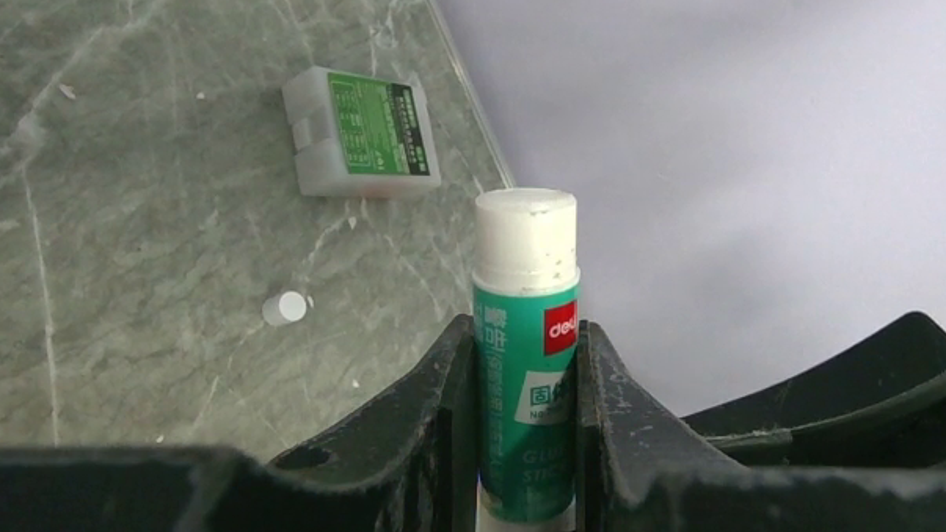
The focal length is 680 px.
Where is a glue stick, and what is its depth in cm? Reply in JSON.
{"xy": [524, 267], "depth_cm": 11.4}
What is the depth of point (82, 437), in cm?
34.8
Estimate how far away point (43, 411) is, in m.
0.337
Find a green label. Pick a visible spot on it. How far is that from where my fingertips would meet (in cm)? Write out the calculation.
Where the fingertips would meet: at (535, 332), depth ≈ 14.9 cm
Green label: at (372, 102), depth ≈ 50.6 cm
Forward = object depth - fingertip depth = 50.6 - 14.9 = 35.7 cm
Right of the fingertips ≈ -13.6 cm
Down from the fingertips ≈ -12.9 cm
Distance = √(forward² + right² + down²) = √(35.7² + (-13.6)² + (-12.9)²) = 40.3 cm
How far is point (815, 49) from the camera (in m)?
0.557
